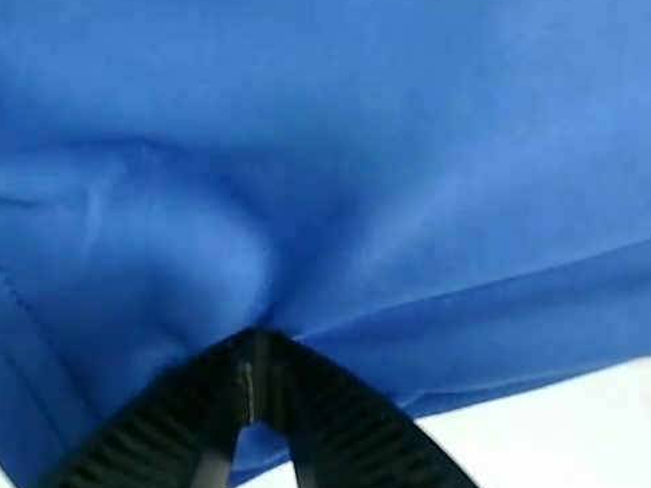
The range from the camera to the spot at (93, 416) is 11.9 cm.
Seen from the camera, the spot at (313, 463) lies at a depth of 8.7 cm.
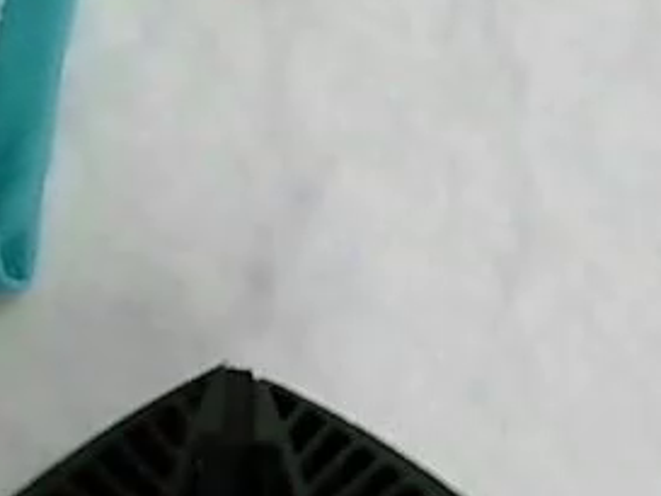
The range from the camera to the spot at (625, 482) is 14.3 cm.
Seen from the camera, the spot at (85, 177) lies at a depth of 15.0 cm.
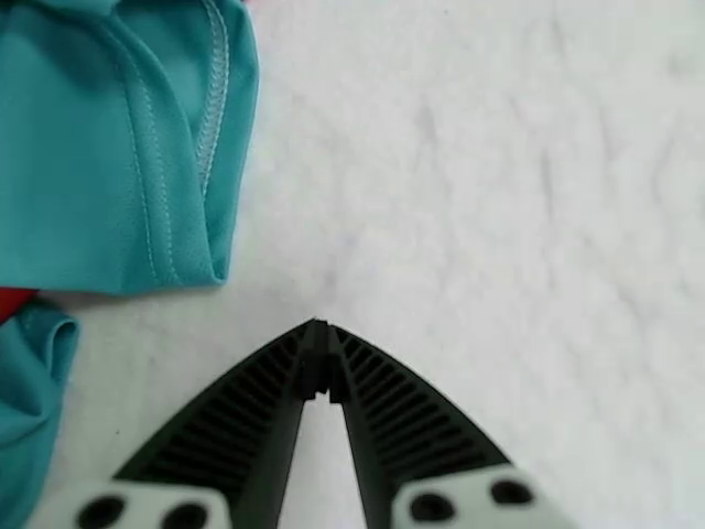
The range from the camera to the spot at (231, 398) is 10.0 cm.
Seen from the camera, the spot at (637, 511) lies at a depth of 13.6 cm.
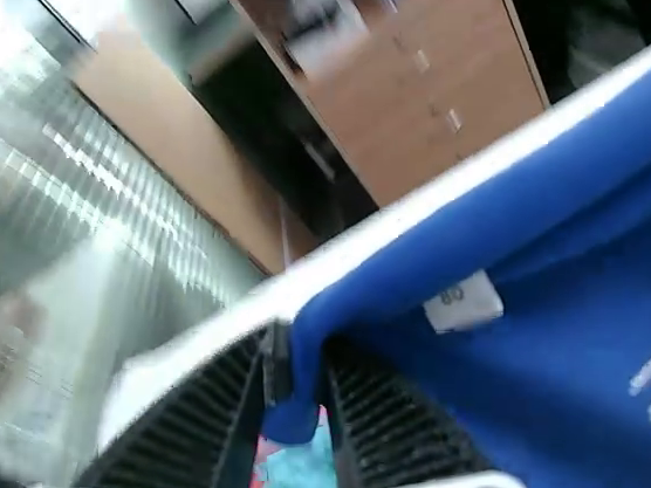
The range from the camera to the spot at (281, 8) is 140.4 cm.
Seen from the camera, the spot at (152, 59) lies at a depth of 148.4 cm.
